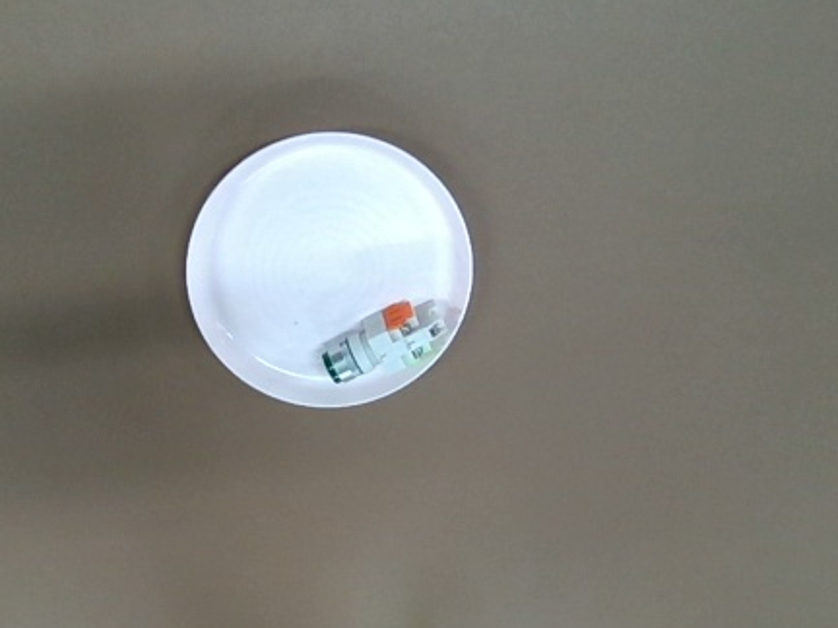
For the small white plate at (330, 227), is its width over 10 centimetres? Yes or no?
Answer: Yes
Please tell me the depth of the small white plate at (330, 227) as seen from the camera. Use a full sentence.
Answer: The camera is separated from the small white plate at (330, 227) by 49.1 centimetres.
